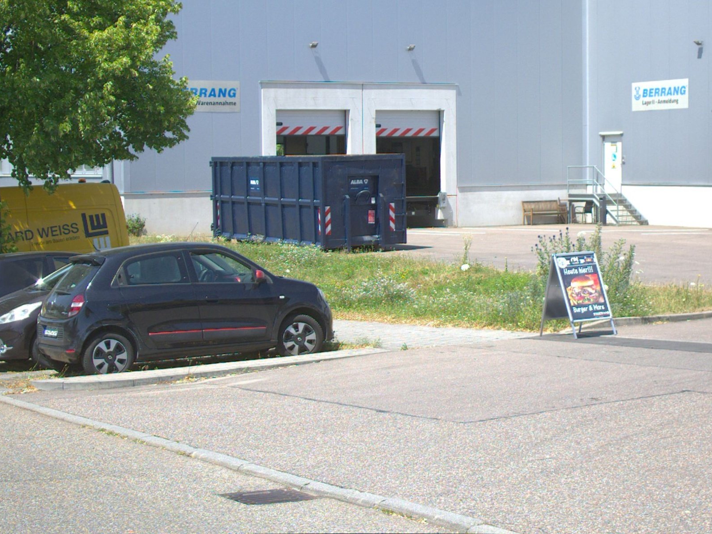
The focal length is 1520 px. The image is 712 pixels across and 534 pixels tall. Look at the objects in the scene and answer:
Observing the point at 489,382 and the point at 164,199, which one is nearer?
the point at 489,382

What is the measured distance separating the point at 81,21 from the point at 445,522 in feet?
54.7

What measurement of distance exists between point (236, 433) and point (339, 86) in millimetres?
39515

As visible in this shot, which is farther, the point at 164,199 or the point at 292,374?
the point at 164,199

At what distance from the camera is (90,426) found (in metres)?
13.9

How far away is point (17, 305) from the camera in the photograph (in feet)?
64.9

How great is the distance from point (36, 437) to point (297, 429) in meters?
2.28

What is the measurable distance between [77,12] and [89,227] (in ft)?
12.5

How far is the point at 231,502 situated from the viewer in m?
9.69

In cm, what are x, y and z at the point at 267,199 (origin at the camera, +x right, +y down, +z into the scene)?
(-243, -184, 4190)

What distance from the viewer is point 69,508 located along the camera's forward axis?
9.46 meters

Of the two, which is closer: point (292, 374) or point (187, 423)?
point (187, 423)

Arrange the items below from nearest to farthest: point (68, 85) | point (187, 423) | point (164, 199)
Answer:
point (187, 423)
point (68, 85)
point (164, 199)

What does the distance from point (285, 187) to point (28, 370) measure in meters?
21.3

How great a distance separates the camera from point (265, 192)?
4218 centimetres

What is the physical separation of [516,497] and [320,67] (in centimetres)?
4286

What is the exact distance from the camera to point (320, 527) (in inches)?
341

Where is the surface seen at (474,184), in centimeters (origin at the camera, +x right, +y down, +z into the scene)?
(421, -294, 5433)

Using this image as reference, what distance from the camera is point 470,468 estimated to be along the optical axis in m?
10.3

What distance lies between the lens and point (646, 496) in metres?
8.75

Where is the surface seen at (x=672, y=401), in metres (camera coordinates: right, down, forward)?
(2.74, 1.15, 13.19)

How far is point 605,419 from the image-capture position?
1220 cm

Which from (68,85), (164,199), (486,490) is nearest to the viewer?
(486,490)
